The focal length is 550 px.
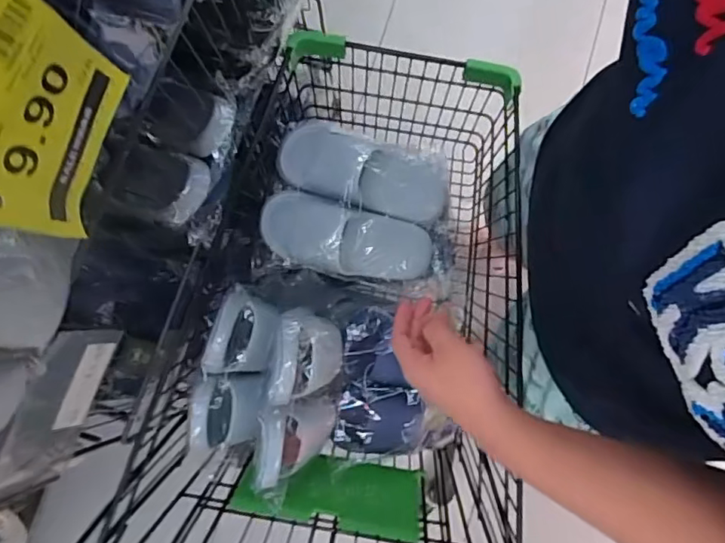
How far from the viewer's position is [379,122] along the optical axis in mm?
1007

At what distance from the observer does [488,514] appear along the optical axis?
0.811m

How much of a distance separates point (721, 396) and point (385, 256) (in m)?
0.617

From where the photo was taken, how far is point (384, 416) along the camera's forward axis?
0.846m

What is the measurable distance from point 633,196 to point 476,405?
8.93 inches

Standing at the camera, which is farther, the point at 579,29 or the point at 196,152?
the point at 579,29

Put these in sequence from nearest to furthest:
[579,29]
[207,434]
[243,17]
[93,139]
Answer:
[93,139] < [243,17] < [207,434] < [579,29]

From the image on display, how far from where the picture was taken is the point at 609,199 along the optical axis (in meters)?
0.334

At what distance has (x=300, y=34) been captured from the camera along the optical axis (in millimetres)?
777

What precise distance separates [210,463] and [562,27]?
6.620ft

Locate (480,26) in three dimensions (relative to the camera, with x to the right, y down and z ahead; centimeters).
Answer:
(46.3, -96.6, 207.5)

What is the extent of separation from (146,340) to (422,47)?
168.7 cm

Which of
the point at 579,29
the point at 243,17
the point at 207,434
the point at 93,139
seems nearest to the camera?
the point at 93,139

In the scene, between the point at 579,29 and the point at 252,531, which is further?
the point at 579,29

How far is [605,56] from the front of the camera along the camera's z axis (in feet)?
6.892

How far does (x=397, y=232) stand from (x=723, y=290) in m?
0.632

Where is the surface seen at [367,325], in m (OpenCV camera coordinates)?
(0.008, 0.079, 0.846)

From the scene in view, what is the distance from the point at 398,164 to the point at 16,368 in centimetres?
56.8

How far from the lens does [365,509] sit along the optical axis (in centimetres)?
79.6

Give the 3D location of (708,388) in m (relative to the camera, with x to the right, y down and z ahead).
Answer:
(0.161, 0.054, 0.256)

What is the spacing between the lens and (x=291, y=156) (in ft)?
2.807

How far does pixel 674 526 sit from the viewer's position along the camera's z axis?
14.07 inches

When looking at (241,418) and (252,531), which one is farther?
(241,418)
